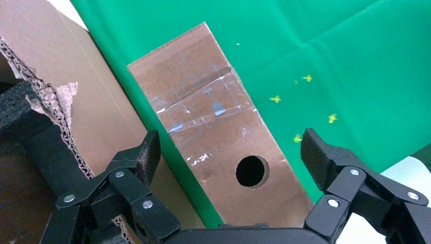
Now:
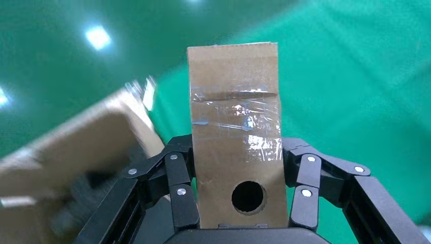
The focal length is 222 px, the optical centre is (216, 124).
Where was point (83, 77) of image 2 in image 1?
out of view
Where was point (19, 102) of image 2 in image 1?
out of view
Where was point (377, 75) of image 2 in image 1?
out of view
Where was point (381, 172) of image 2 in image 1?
[394, 87]
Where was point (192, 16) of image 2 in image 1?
out of view
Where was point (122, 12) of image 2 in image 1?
out of view
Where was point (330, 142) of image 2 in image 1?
[333, 45]
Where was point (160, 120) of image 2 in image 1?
[86, 11]
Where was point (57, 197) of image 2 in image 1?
out of view
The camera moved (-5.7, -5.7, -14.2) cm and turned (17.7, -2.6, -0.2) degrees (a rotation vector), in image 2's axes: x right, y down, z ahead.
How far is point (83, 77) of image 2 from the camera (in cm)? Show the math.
Same point in image 1: out of view, so can't triangulate
Depth by eye ≈ 56.5 cm
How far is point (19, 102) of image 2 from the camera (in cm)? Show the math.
Same point in image 1: out of view, so can't triangulate
Depth by eye ≈ 54.2 cm
